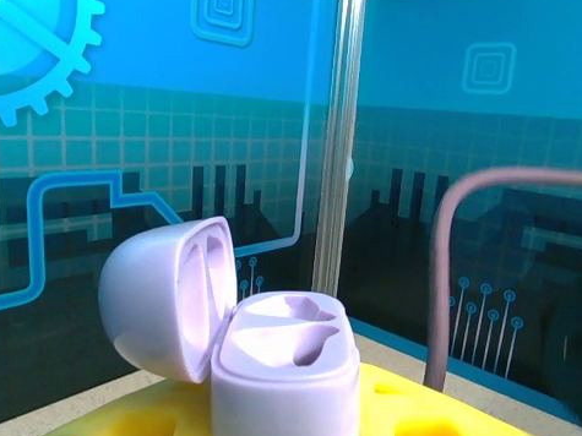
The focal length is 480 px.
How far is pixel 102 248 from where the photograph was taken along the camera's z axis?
2.020ft

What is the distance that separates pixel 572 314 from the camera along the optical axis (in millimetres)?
136

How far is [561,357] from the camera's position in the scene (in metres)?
0.132

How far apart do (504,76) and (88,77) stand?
1.916ft

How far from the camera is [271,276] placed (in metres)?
0.875

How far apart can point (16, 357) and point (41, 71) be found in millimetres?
334

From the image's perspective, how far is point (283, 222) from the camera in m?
0.873

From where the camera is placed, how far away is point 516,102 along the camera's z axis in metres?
0.710

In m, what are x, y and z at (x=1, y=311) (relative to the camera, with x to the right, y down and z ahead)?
(-0.332, 0.108, 0.536)

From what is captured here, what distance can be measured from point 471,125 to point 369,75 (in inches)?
8.33

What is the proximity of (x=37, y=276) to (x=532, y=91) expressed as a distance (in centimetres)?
71.4

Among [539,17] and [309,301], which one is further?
[539,17]

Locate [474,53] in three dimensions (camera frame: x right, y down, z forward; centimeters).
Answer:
(28.5, -25.6, 74.1)

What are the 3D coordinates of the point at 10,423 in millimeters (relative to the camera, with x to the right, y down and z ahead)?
(-333, 244, 555)

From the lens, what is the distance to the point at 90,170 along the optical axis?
58.6cm

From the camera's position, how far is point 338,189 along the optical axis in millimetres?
922

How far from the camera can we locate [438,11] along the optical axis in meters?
0.770

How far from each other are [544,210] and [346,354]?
2.414ft

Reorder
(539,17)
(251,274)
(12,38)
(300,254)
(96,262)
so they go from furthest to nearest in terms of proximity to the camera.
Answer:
(300,254) > (251,274) > (539,17) > (96,262) > (12,38)

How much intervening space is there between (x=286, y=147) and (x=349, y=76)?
7.18 inches

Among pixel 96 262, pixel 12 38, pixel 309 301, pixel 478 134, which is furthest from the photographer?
pixel 478 134

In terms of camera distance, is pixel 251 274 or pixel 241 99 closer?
pixel 241 99

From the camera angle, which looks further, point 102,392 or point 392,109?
point 392,109
